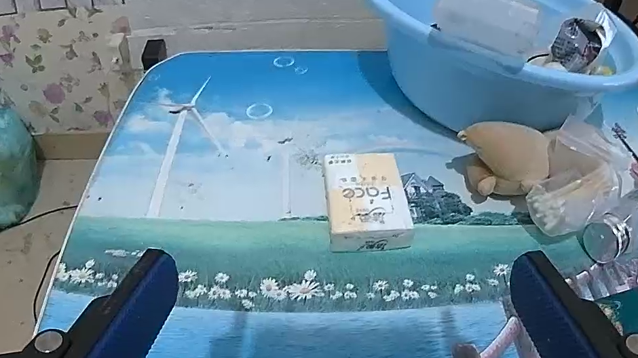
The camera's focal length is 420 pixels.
Q1. From the viewpoint of the camera, is the beige tissue pack to the right or left of the tan plush toy? Answer in JSON.
A1. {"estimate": "left"}

Q2. I'm curious, is the beige tissue pack wider than 11 centimeters? Answer in JSON.
A2. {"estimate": false}

